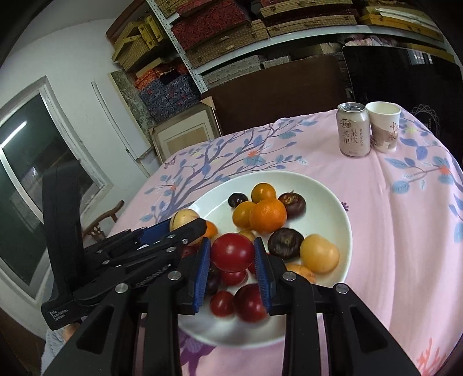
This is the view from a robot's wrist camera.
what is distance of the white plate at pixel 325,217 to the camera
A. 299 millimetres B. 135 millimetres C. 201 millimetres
C.
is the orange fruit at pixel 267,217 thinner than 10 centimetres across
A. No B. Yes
B.
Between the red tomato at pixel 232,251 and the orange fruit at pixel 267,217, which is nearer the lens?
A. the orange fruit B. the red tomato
B.
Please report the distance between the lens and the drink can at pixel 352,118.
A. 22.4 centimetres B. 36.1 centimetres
A.
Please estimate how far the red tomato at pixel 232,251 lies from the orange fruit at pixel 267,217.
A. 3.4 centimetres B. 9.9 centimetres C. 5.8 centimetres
B.
